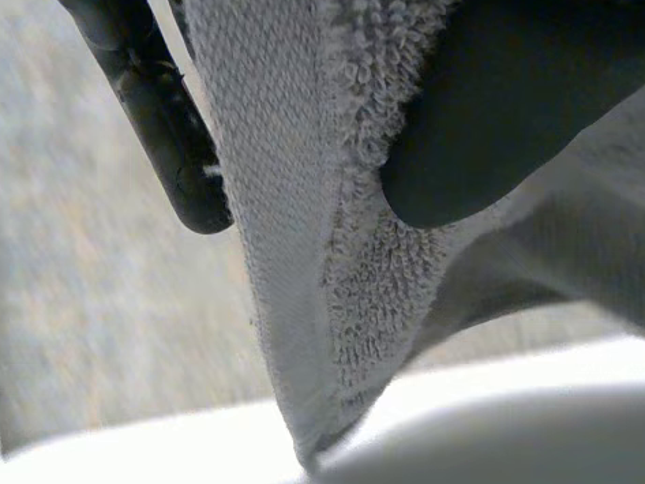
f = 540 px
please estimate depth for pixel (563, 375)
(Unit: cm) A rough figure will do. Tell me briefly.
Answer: It's about 52 centimetres away.
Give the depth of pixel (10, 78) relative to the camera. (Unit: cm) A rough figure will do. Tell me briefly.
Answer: The camera is 56 centimetres from pixel (10, 78).
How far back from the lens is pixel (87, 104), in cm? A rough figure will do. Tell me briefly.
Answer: It's about 56 centimetres away.
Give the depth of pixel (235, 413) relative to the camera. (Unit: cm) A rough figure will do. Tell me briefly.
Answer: It's about 57 centimetres away.
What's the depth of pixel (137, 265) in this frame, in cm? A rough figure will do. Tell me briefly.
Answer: Its depth is about 58 centimetres.
